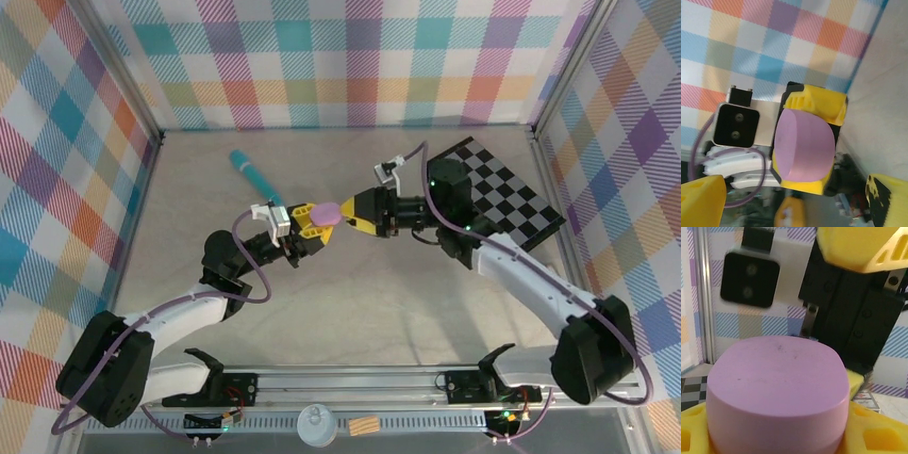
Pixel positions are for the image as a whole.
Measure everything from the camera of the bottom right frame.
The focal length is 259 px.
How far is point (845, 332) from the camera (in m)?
0.186
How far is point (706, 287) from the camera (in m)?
0.861
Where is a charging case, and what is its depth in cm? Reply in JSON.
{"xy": [776, 405], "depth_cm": 5.8}
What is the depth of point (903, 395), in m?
0.718
